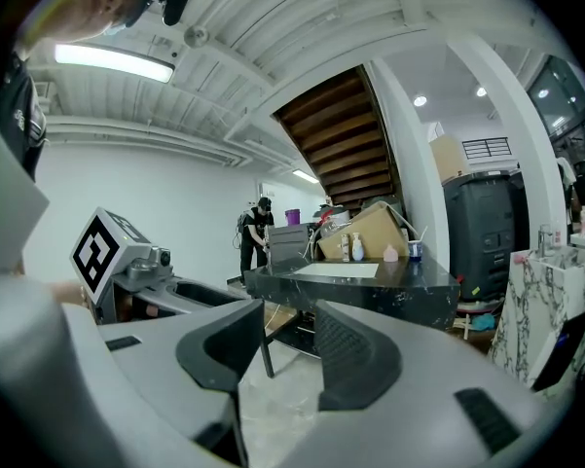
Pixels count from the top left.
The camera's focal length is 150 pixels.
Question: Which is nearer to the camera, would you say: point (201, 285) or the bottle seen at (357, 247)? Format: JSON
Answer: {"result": "point (201, 285)"}

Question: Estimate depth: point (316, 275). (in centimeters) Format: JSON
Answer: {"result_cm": 68}

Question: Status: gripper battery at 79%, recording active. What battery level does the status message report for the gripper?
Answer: The gripper battery is at 79%.

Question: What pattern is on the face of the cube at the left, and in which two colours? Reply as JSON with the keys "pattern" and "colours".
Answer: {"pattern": "square fiducial marker", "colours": ["black", "white"]}

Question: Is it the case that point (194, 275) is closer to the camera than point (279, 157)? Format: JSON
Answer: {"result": true}

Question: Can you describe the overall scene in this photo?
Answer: A wide-angle view past a pair of gripper jaws shows a white-walled indoor space with exposed ceiling beams and pipes. A dark, glossy counter in the middle holds a cardboard box, bottles and other clutter, and a person dressed in black stands behind it. The underside of a wooden staircase is visible above the counter.

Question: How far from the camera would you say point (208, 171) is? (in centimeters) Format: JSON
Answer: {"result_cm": 235}

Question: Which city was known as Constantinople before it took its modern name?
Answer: Istanbul was formerly known as Constantinople.

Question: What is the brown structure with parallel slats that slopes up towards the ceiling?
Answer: It is the underside of a wooden staircase.

